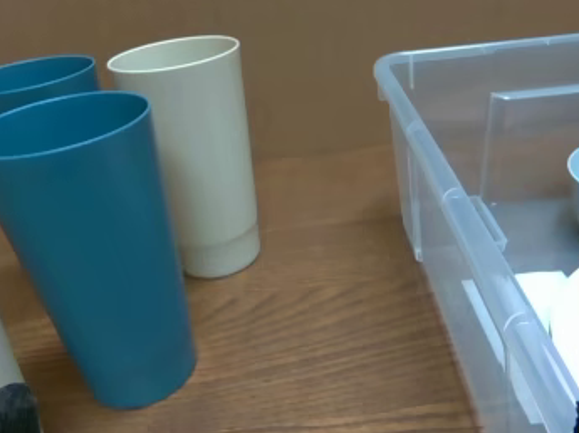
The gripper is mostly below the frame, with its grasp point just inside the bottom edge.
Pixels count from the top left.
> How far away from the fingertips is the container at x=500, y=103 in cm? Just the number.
39
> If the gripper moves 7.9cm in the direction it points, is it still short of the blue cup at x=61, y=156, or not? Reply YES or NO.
YES
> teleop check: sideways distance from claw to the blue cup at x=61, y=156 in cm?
left 11
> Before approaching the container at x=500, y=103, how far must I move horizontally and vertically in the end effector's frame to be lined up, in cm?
right 15, down 4
